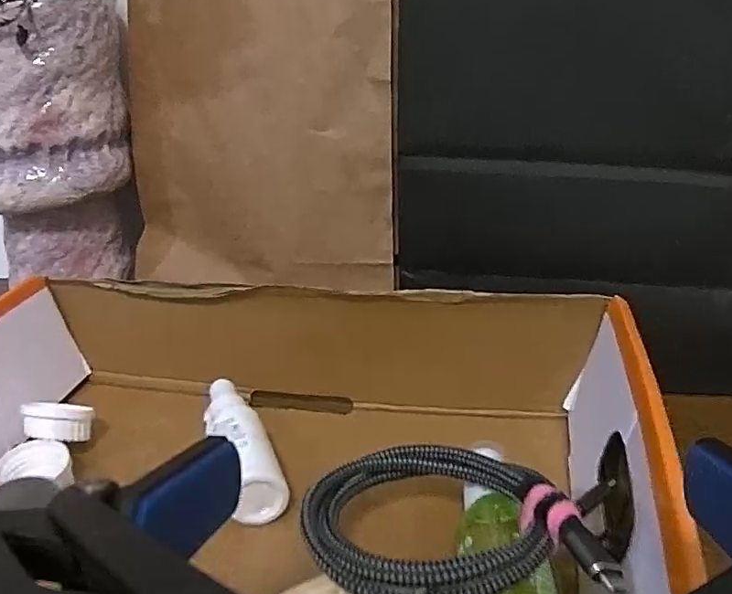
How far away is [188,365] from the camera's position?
1.272 ft

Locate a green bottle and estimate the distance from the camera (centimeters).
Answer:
(489,527), 23.8 centimeters

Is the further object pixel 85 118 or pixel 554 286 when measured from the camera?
pixel 85 118

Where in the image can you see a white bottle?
(243, 449)

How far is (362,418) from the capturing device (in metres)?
0.36

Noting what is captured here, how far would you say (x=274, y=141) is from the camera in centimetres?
42.4

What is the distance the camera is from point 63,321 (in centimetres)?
39.5

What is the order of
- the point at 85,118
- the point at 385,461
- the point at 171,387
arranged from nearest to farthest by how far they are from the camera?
the point at 385,461 < the point at 171,387 < the point at 85,118

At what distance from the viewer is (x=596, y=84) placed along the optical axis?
32.0 cm

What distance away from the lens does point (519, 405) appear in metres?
0.35

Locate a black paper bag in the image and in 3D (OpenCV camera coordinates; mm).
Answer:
[633, 59], at (132, -121, 309)

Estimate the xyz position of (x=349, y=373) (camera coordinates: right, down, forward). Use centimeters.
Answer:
(-0.9, 4.1, 36.4)

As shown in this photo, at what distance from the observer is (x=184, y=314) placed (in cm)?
37.5

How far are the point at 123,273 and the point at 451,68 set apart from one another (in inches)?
12.23

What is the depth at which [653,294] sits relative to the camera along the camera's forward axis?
347mm

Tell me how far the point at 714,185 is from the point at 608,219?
2.38 inches

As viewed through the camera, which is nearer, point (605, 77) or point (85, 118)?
point (605, 77)

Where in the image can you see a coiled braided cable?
(414,528)

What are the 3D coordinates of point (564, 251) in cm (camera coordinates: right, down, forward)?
(10.6, -2.4, 35.5)

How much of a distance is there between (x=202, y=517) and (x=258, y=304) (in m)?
0.25

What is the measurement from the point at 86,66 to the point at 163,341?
0.682ft
